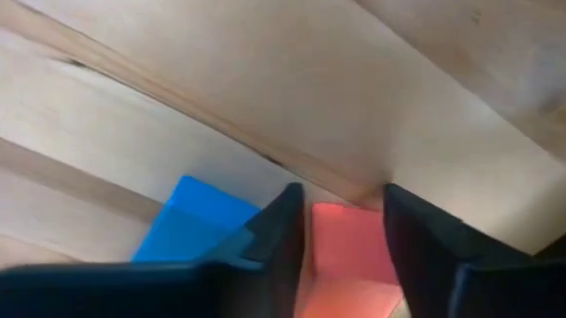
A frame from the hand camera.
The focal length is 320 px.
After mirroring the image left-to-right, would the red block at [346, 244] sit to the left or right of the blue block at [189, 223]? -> Left.
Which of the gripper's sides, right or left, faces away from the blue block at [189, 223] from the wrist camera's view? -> Right.
